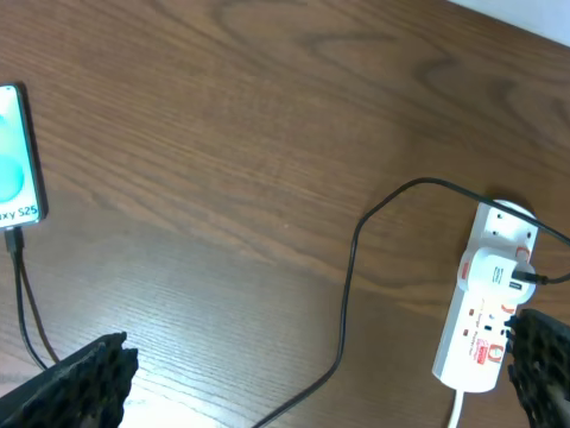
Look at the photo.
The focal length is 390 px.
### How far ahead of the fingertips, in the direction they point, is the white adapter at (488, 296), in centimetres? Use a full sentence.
The remaining forward travel before the fingers are even with the white adapter at (488, 296) is 23.9 cm.

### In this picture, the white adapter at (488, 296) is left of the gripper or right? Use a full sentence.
In the photo, the white adapter at (488, 296) is found to the right of the gripper.

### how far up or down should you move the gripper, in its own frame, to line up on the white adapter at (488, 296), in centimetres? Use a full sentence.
The up/down move of the end effector in its own frame that lines it up with the white adapter at (488, 296) is 16.1 cm down.

